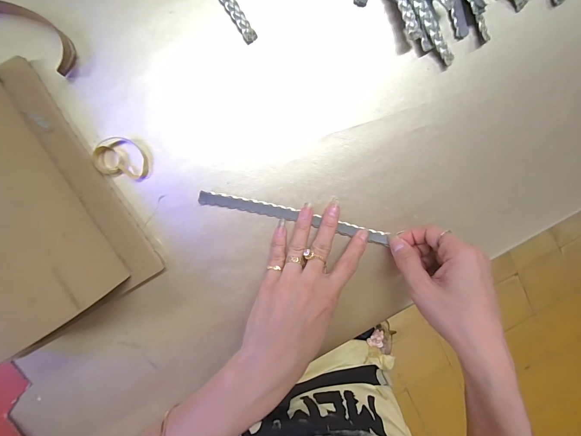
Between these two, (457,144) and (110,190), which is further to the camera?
(457,144)

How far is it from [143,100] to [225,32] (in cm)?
9.5

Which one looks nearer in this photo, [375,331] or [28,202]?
[28,202]

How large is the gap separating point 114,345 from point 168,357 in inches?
1.99

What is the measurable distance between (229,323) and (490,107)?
0.341 meters

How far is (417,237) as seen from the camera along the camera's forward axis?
284mm

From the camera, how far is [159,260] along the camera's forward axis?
0.282 metres

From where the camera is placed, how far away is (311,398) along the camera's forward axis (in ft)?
0.990

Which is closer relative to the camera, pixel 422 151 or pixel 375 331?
pixel 422 151

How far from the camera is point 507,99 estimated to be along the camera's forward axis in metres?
0.299

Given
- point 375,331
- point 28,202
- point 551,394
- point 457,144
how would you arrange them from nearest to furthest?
point 28,202, point 457,144, point 375,331, point 551,394

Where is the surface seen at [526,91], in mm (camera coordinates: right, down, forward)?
(243, -130, 301)

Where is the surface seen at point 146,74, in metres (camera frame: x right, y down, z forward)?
(-0.126, -0.126, 0.266)

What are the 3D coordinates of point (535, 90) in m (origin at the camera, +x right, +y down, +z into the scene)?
(0.253, -0.131, 0.302)

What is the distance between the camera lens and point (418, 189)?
0.303 meters

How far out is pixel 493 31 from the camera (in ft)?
0.950

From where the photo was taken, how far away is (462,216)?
31.4 cm

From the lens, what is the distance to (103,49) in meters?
0.261

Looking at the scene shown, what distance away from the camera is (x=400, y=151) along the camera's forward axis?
0.295 metres

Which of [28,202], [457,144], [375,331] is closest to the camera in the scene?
[28,202]

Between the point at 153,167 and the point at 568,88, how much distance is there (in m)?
0.424

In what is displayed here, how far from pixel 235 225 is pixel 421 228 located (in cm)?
17.7
